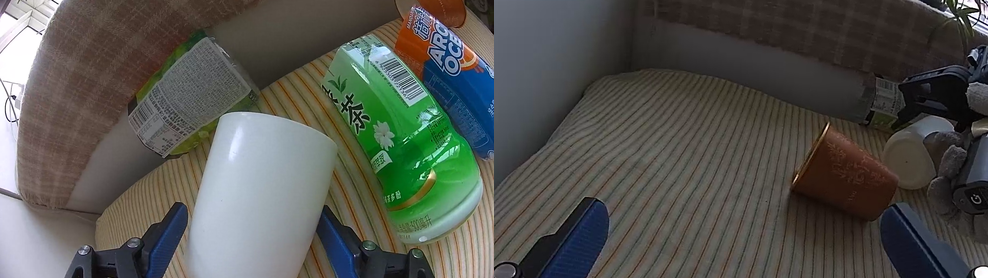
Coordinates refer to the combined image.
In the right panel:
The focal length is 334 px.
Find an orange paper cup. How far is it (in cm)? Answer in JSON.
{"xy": [843, 173], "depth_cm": 26.9}
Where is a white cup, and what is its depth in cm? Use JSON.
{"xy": [908, 154], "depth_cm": 33.0}
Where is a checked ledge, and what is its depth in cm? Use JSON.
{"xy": [794, 6], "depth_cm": 46.7}
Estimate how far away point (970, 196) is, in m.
0.172
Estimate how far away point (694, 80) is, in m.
0.470
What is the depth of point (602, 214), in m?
0.102
